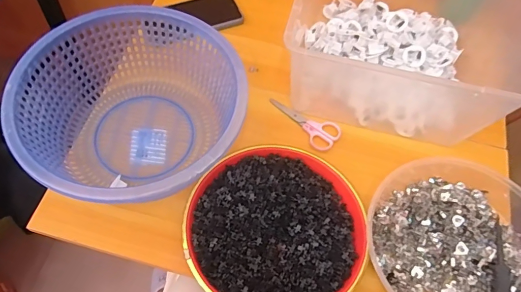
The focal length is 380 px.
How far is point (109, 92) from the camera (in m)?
0.43
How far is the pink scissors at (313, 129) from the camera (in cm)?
55.4
